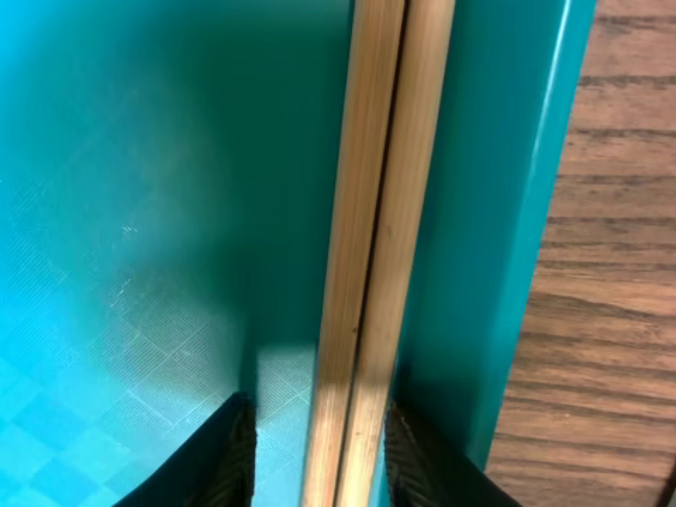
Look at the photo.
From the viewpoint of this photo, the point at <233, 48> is 2.9 in away.
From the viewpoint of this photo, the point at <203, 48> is 2.9 in away.
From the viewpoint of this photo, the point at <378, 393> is 3.5 in away.
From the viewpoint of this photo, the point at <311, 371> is 3.7 in away.
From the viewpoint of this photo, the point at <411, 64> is 2.8 in away.
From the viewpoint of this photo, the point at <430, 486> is 2.5 in away.
